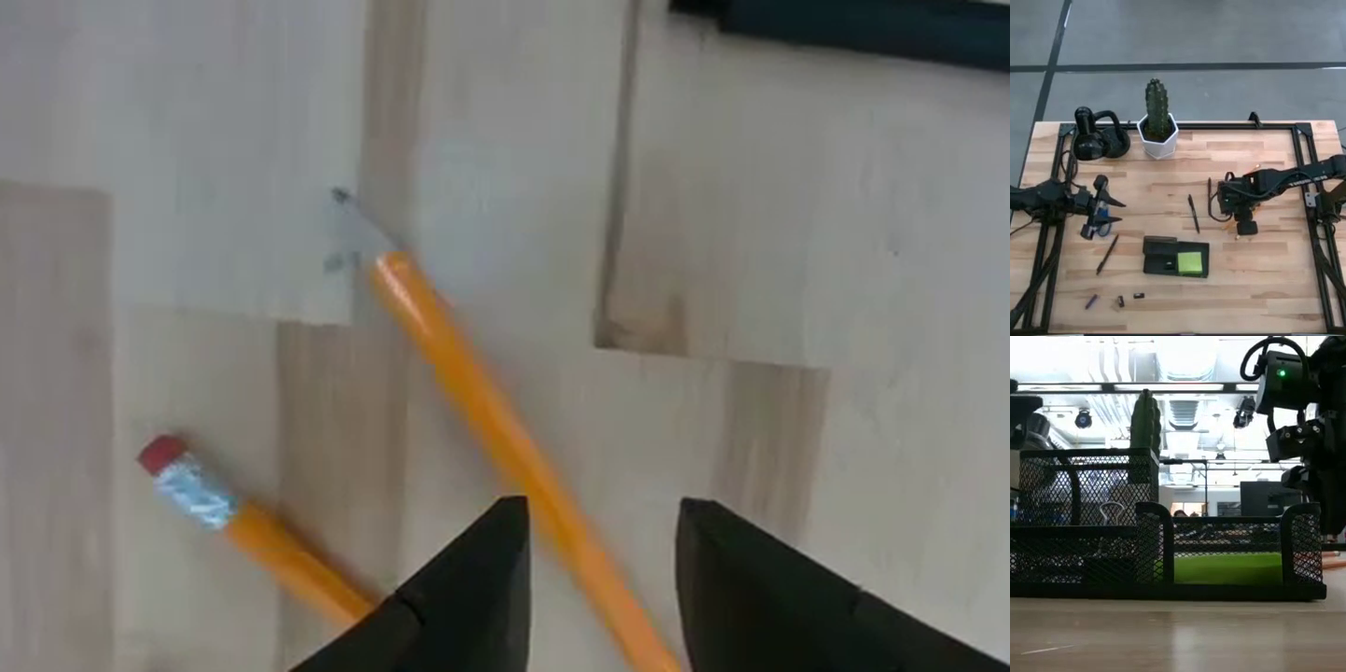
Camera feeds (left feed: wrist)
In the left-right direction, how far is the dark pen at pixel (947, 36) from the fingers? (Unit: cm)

right: 5.5 cm

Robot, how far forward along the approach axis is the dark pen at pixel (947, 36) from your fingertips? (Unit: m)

0.042 m

